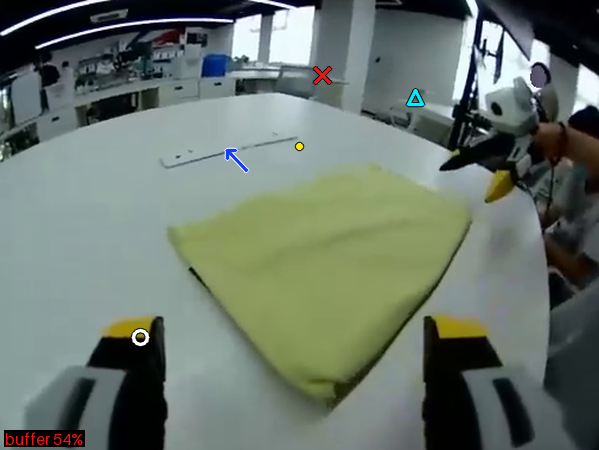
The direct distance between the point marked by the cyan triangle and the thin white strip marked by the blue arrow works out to 327.8 centimeters.
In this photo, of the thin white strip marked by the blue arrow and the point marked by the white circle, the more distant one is the thin white strip marked by the blue arrow.
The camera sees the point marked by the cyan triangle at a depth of 278.6 centimeters.
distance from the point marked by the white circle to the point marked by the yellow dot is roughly 47.1 centimeters
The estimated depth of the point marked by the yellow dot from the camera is 49.5 centimeters.
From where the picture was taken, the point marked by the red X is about 408.3 centimeters away.
